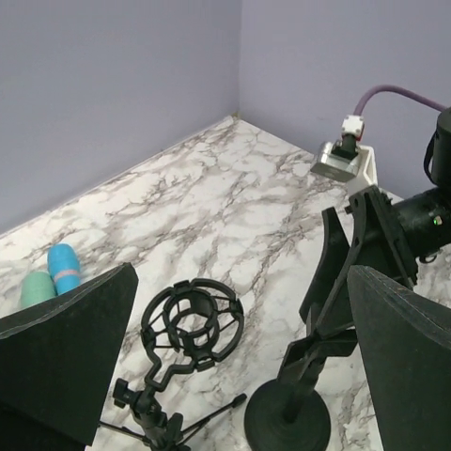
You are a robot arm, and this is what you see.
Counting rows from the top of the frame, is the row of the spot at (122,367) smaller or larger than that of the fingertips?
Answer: Larger.
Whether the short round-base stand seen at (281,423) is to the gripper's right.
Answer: Yes.
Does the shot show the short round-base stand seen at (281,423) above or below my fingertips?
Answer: Below.
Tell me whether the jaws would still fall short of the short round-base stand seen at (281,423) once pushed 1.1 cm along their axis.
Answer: Yes.
